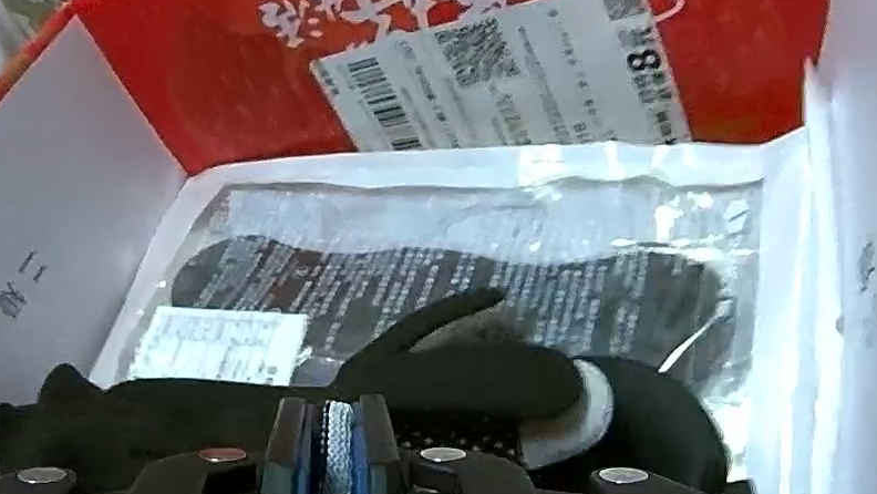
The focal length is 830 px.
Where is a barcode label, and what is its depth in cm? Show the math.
Pixel: (367, 74)
Edge pixels: (357, 59), (407, 150)
Span in pixels = sqrt((407 - 357)**2 + (150 - 59)**2) = 104 px
Actual span ~ 4.2 cm
Distance from the camera = focal length * actual span / span in pixels = 830 * 4.2 / 104 = 33.5 cm
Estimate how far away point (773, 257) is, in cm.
21.7
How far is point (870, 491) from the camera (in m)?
0.138
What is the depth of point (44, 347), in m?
0.303
